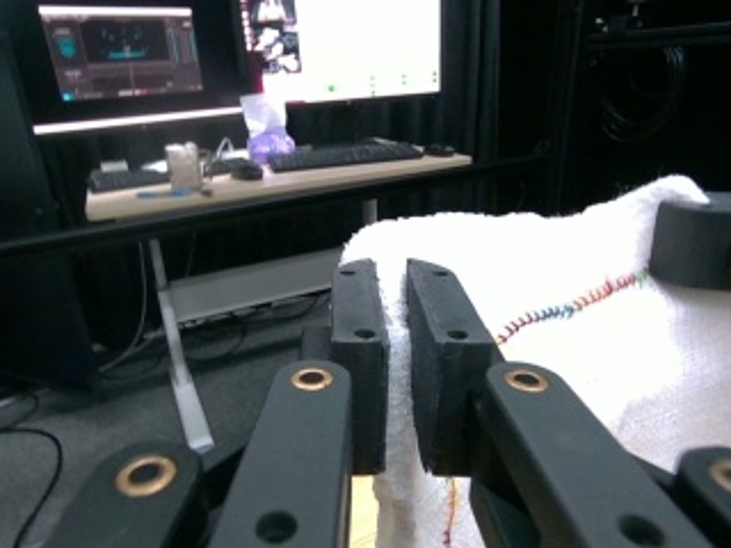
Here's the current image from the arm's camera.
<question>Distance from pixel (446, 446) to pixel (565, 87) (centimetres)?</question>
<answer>139.7</answer>
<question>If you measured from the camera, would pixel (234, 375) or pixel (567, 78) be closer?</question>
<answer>pixel (567, 78)</answer>
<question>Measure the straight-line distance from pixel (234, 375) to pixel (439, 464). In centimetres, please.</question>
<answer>175.1</answer>
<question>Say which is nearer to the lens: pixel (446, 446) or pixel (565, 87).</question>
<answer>pixel (446, 446)</answer>
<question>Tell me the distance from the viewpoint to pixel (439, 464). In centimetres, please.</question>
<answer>8.4</answer>
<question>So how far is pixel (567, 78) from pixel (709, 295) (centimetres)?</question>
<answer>131.4</answer>
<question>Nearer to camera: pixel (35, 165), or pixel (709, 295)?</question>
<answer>pixel (709, 295)</answer>
